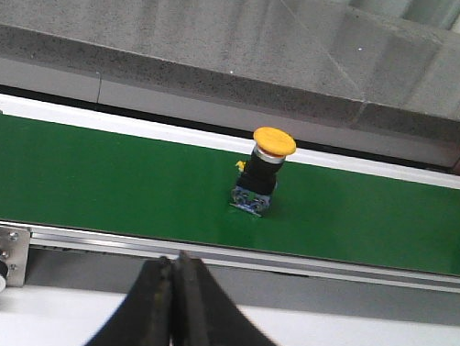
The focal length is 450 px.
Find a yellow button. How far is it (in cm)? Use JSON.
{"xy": [272, 140], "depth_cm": 38.7}
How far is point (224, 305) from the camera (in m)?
0.092
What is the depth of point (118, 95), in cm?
63.6
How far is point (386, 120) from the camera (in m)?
0.669
